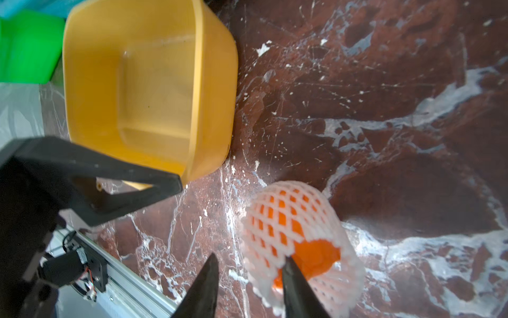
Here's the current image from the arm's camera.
> If the end effector travels 10 cm straight along where it's pointed, does it stop short of the yellow tub @ (x=150, y=56)? Answer yes or no.
yes
> Estimate how far the yellow tub @ (x=150, y=56) sits to the left or right of the gripper tips. (in centimeters)
13.1 cm left
